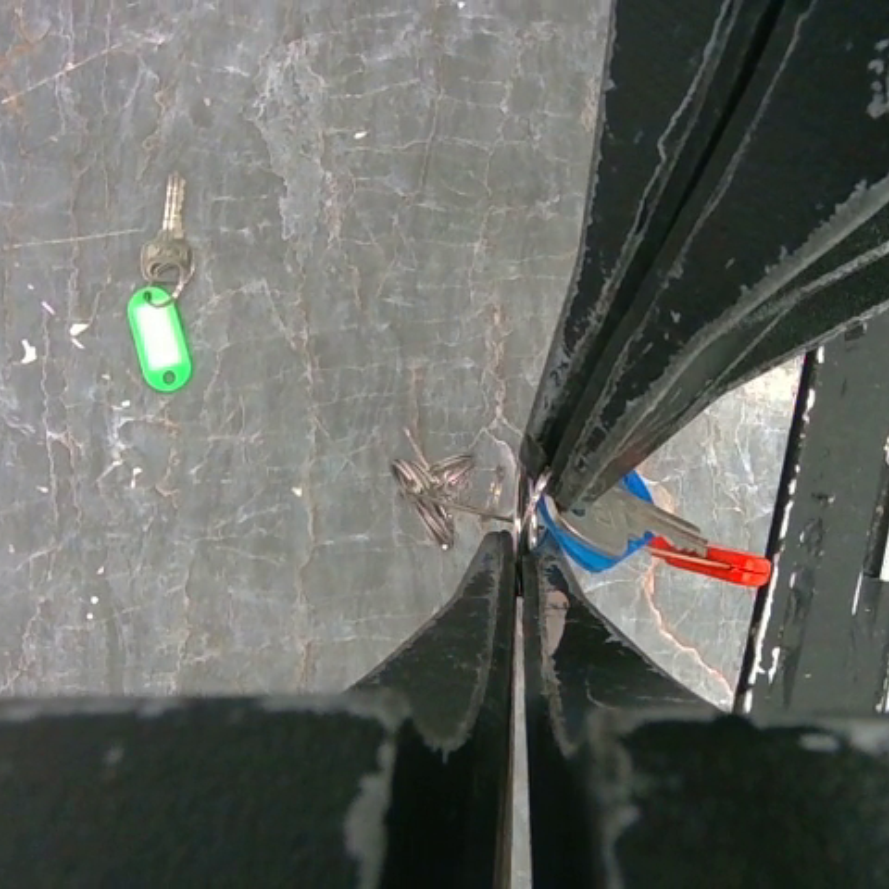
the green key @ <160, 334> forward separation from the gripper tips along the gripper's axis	19.1 centimeters
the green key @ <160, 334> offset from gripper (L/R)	left 16.5 centimeters
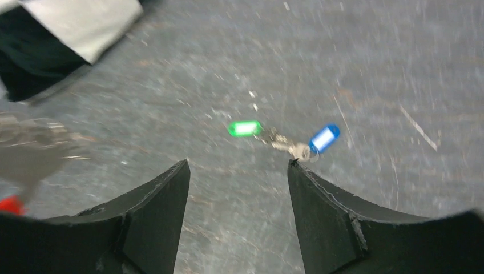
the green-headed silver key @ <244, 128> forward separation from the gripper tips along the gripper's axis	15.9 centimeters
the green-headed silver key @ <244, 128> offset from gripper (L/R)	right 0.7 centimeters
